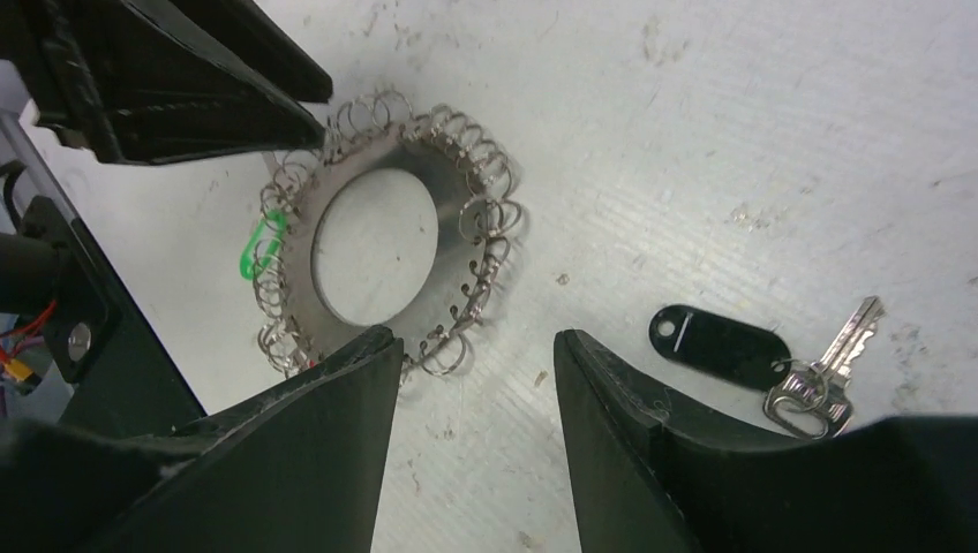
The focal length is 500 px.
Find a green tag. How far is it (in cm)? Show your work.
Position in the image: (253, 267)
Edge pixels: (245, 277), (281, 212)
Size in the image = √((281 − 245)² + (277 − 212)²) = 74 px
Actual size ≈ 4.8 cm
Distance from the camera = focal length × actual size / size in the image = 500 × 4.8 / 74 = 32.4 cm
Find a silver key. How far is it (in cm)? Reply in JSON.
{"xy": [810, 394], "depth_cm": 16.6}
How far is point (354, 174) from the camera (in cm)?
28.6
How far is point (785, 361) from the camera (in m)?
0.170
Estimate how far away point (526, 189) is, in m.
0.233
